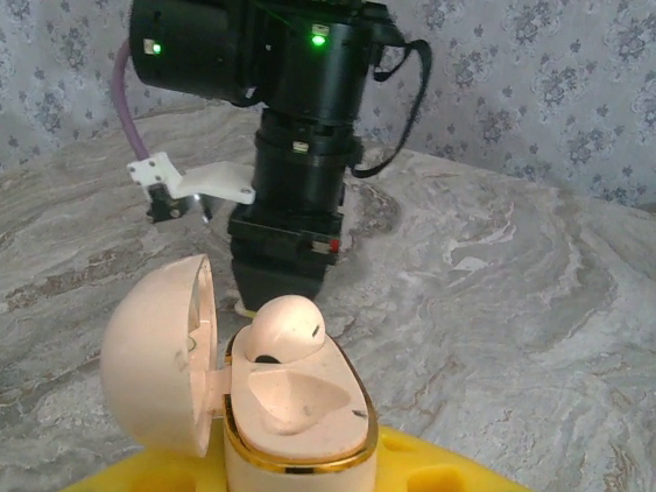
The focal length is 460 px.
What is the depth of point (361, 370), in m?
0.320
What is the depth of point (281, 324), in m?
0.070
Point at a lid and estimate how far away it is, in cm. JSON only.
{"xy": [160, 337], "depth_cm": 5.7}
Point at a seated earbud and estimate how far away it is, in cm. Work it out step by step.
Location: (287, 331)
Edge pixels: (249, 329), (324, 329)
Apparent size = 324 - 249 = 75 px
Real size ≈ 1.2 cm
Distance = focal length × real size / apparent size = 460 × 1.2 / 75 = 7.4 cm
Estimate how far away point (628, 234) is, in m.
0.488
